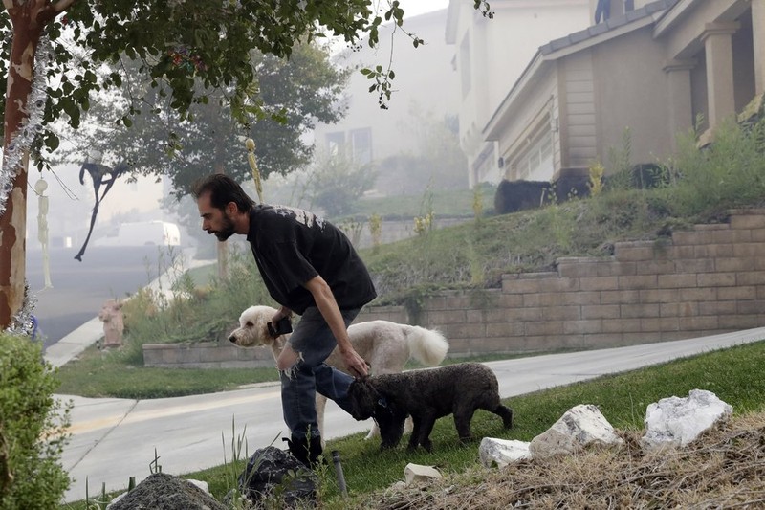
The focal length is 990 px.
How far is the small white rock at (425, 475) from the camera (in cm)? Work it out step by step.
Endpoints: (404, 479), (441, 472)
Real span ~ 18.5 cm
Span in the image = sqrt((441 - 404)**2 + (479 - 472)**2) = 38 px
Distance = focal length * real span / span in the image = 990 * 18.5 / 38 = 482.0 cm
